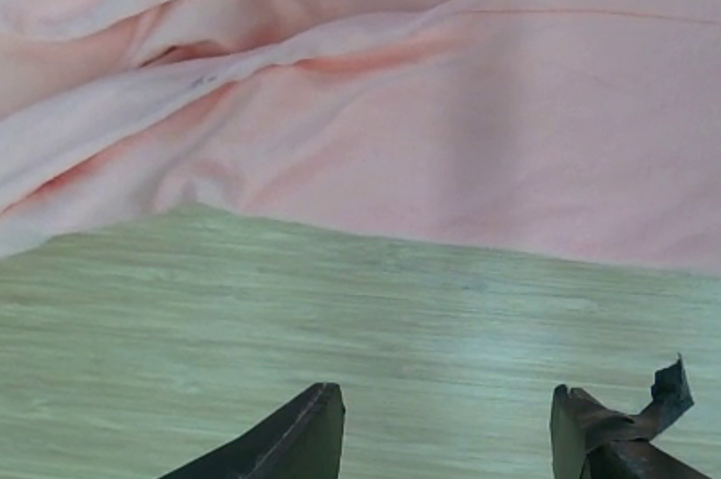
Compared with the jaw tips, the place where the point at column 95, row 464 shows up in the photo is lower.
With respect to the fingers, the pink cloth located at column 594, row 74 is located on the right.
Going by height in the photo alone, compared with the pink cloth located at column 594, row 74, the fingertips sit lower.
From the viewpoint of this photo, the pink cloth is 246mm away.
